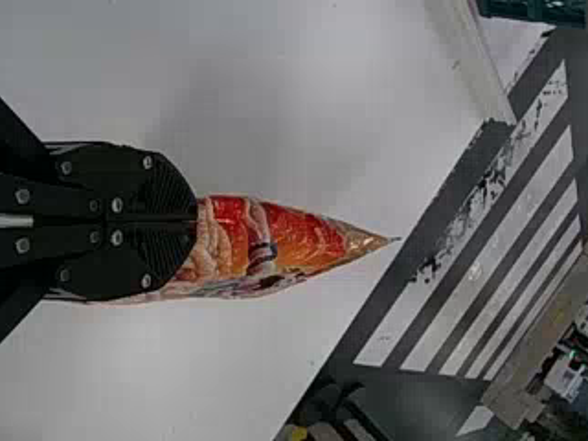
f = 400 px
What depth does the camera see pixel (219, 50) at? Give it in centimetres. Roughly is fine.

Close to 30 cm.

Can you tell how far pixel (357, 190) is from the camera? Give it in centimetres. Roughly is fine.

Close to 47 cm.

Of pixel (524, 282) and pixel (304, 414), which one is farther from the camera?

That's pixel (524, 282).

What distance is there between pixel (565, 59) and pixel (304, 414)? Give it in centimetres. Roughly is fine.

My estimate is 264 cm.

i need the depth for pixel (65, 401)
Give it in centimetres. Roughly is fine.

Maybe 37 cm.

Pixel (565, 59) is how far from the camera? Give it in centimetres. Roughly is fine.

About 231 cm from the camera.

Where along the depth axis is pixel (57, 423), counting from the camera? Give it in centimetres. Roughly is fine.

Close to 37 cm.

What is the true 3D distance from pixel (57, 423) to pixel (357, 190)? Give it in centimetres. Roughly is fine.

The distance is about 38 cm.

